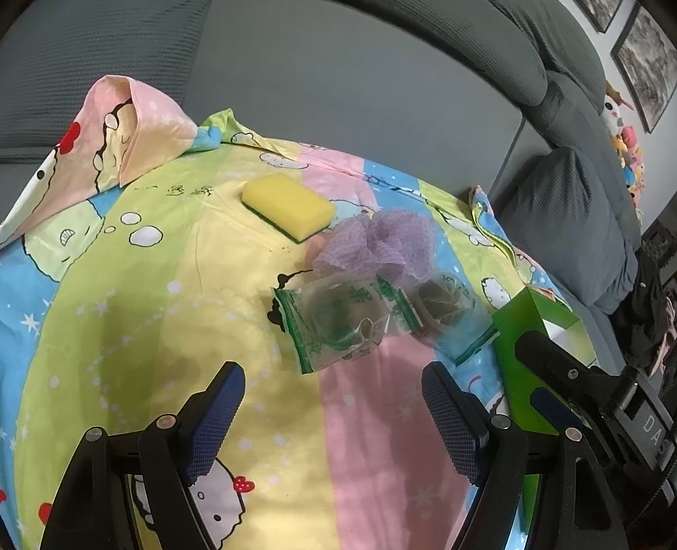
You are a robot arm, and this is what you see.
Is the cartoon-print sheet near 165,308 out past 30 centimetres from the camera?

No

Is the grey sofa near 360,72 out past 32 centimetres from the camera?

Yes

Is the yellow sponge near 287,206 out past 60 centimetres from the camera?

No

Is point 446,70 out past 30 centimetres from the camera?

Yes

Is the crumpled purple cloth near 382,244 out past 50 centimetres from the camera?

No

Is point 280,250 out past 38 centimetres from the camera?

No

